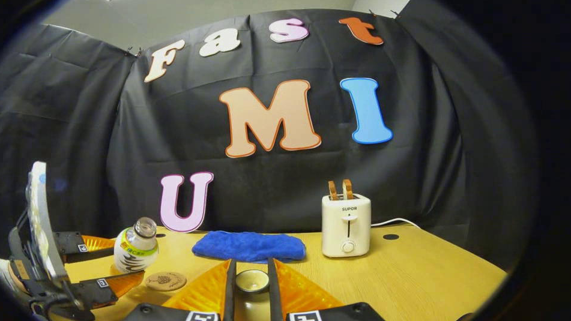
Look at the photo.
Operator: For this image, determine the depth of the blue cloth seen at 249,246. Don't use digits.
Robot: Forty-eight centimetres.
Operator: Judge whether the round coaster seen at 166,281 lies more than 20 centimetres away from the camera.
Robot: Yes.
Operator: Of the two, the toaster seen at 347,224 and the bottle seen at 136,246, which is closest to the camera?
Robot: The bottle.
Operator: Which is closer to where the photo was taken from, the teacup lid seen at 251,299 or the spot at 332,200?
Robot: The teacup lid seen at 251,299.
Operator: Calculate the distance from the round coaster seen at 166,281 to the teacup lid seen at 251,299. Don't use digits.
Robot: Thirty-five centimetres.
